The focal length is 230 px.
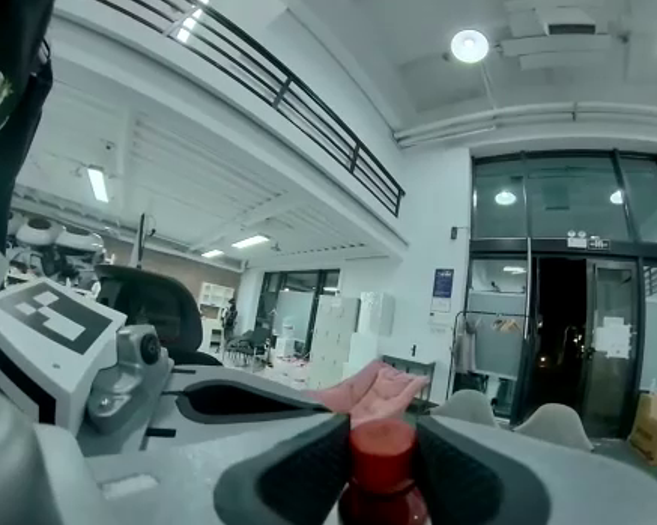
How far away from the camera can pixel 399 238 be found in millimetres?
3548

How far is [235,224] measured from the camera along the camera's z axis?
157.26 inches

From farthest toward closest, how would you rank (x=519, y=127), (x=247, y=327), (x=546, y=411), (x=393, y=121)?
(x=247, y=327) > (x=393, y=121) > (x=519, y=127) > (x=546, y=411)

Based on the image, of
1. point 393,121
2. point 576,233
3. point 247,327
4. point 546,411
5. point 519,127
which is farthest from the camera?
point 247,327

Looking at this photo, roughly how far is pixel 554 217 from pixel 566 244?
51.8 cm

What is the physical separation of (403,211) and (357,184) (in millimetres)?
1604

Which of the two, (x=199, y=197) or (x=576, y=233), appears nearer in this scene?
(x=576, y=233)

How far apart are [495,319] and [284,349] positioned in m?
4.217

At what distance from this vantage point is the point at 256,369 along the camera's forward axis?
494.2cm

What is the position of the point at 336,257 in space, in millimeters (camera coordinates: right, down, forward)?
(153, -99, 4803)

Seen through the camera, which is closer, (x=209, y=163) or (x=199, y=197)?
(x=209, y=163)

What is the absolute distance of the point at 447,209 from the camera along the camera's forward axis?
3406 mm

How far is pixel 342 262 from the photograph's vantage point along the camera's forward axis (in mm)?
4672

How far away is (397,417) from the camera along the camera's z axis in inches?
41.90

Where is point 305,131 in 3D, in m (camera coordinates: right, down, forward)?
(-0.305, -1.532, 2.606)

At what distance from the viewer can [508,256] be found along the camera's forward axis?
275.6 centimetres

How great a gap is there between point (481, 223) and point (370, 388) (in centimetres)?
323.7

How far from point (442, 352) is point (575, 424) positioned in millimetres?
2187

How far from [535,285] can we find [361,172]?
118.91 inches

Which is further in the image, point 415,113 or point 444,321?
point 415,113

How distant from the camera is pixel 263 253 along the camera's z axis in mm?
5810

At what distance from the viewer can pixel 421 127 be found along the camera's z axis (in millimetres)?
3740

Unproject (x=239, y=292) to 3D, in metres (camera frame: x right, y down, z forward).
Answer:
(-2.751, 0.862, 6.982)
